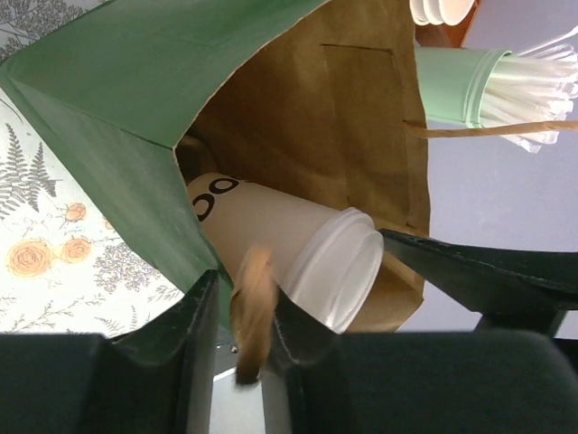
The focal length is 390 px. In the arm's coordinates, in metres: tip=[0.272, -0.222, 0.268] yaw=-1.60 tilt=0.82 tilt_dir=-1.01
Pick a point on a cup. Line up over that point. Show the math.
Cup: pixel (322, 240)
Where the gripper would land: (35, 142)
Offset right in the image ≈ 0.057 m
Offset up in the image ≈ -0.008 m
Image right, in the arm's axes = (cos(yaw), sin(yaw)) = (cos(-1.60), sin(-1.60)) = (-0.029, -1.000)
Image up, in the arm's axes = (-sin(yaw), cos(yaw)) = (1.000, -0.029)
Move = offset right × image right + offset up × image up = 0.057 × (-0.029, -1.000) + (-0.008) × (1.000, -0.029) = (-0.010, -0.057) m
Goal = tip + move = (0.272, -0.222) + (-0.010, -0.057) = (0.262, -0.279) m
Distance to move = √((-0.010)² + (-0.057)²) = 0.058 m
Lined up before moving (within 0.02 m)? 0.058 ≥ 0.02, so no
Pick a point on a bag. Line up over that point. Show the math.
Bag: pixel (283, 76)
Where the gripper would land: (35, 142)
Offset right in the image ≈ 0.089 m
Offset up in the image ≈ 0.060 m
Image right, in the arm's axes = (cos(yaw), sin(yaw)) = (cos(-1.60), sin(-1.60)) = (-0.029, -1.000)
Image up, in the arm's axes = (-sin(yaw), cos(yaw)) = (1.000, -0.029)
Move = offset right × image right + offset up × image up = 0.089 × (-0.029, -1.000) + 0.060 × (1.000, -0.029) = (0.057, -0.091) m
Goal = tip + move = (0.272, -0.222) + (0.057, -0.091) = (0.329, -0.313) m
Distance to move = √(0.057² + (-0.091)²) = 0.107 m
Lined up before moving (within 0.02 m)? 0.107 ≥ 0.02, so no
